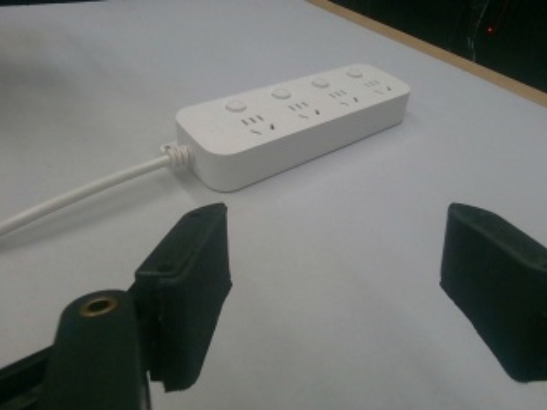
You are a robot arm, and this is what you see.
Prompt: How far back from the lens is pixel column 55, row 130, in millimeters? Leave out the unit.
Response: 296

Prompt: how far apart pixel column 36, row 330 and pixel column 532, row 180
[millimeters] Leave out the unit.
Response: 354

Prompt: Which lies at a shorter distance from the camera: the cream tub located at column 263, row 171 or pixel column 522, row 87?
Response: Cream tub not found

Prompt: For this image, determine the depth of the strip located at column 293, row 122. [millimeters] Leave out the unit.
Response: 268

